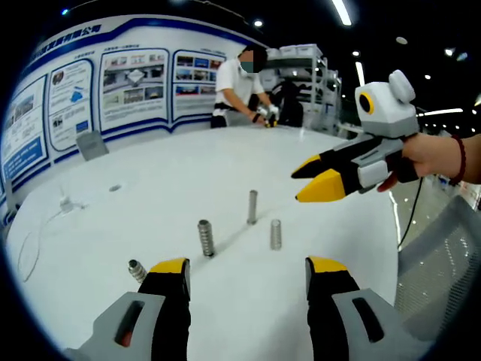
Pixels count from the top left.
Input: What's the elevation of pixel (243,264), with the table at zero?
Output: 0.000m
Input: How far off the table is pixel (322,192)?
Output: 0.106m
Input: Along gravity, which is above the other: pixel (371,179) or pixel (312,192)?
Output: pixel (371,179)
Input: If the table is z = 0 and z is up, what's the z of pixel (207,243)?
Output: 0.027m
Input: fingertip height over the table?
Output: 0.071m
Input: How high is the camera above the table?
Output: 0.176m
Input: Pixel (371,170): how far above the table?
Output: 0.138m
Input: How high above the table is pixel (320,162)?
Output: 0.116m
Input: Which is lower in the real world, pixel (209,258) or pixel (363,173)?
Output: pixel (209,258)
